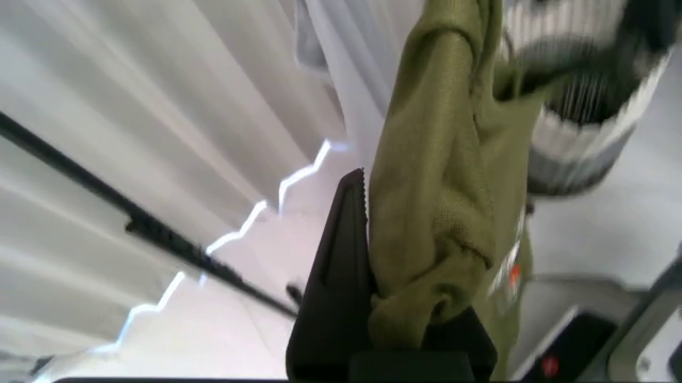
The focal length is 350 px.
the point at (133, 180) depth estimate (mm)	1118
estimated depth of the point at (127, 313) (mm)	1371
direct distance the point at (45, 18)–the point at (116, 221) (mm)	596
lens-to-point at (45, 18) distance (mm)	782
